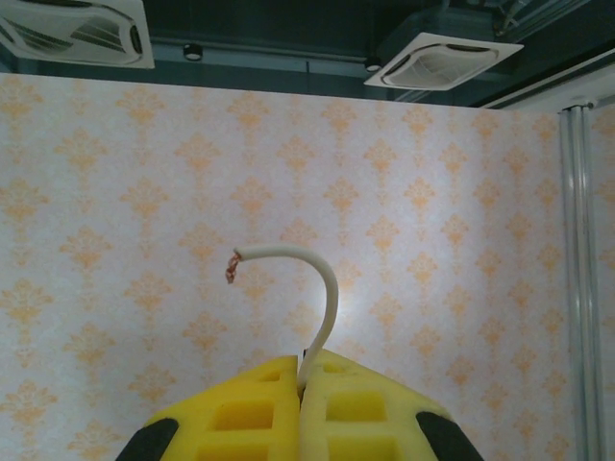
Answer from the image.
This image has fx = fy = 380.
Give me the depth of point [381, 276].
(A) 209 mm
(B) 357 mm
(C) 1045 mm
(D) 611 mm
D
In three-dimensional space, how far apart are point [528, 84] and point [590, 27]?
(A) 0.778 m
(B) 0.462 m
B
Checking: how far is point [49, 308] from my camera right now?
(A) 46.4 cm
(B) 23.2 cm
A
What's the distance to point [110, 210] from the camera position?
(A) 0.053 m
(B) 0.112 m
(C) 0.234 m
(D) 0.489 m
D
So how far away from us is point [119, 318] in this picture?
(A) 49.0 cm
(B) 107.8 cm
A
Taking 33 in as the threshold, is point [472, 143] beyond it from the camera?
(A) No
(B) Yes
A
